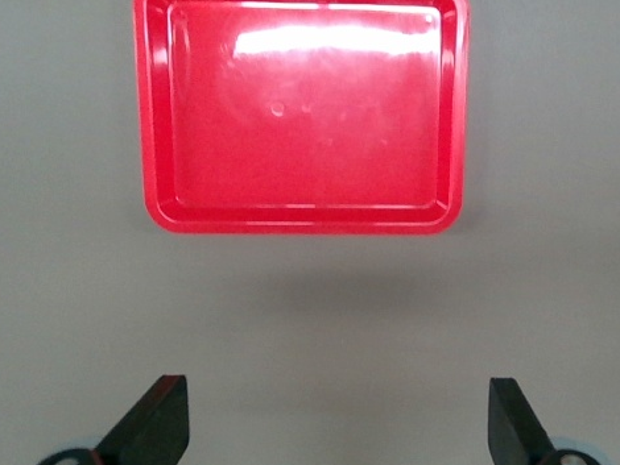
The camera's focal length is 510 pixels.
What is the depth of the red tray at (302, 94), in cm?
51.3
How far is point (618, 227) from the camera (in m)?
0.583
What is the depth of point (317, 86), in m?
0.542
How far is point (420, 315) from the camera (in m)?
0.590
